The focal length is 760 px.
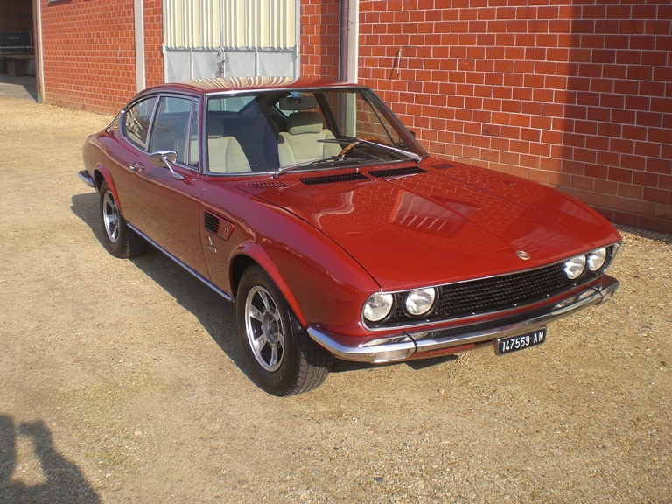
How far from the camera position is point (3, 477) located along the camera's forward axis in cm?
338

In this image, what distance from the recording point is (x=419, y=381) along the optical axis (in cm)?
429

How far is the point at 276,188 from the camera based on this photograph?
4.46 metres

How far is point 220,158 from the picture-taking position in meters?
4.79

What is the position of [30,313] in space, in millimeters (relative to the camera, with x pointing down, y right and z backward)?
(433, -2146, -5359)

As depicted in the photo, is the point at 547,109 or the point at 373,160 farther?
the point at 547,109

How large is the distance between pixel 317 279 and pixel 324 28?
8.36m

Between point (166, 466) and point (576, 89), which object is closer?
point (166, 466)

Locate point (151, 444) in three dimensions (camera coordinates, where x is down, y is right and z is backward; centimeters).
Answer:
(92, -88, -365)

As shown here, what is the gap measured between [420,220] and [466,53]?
5379 mm

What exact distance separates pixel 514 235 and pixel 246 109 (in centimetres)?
207

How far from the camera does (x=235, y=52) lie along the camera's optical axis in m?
13.2

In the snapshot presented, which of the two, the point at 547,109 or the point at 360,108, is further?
the point at 547,109

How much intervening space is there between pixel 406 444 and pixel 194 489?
3.32 feet

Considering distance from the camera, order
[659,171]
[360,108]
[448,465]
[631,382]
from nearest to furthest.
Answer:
1. [448,465]
2. [631,382]
3. [360,108]
4. [659,171]

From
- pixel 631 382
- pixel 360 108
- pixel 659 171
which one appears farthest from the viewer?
pixel 659 171

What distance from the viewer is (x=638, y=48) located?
716 cm

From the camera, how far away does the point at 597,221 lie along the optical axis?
4.33m

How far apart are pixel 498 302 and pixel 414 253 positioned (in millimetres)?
497

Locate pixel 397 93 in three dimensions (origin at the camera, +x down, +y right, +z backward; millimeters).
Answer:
(-2048, 796, -9852)

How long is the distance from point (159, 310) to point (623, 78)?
4.89 metres

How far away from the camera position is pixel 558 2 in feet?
25.4

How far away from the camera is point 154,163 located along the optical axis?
16.5 feet
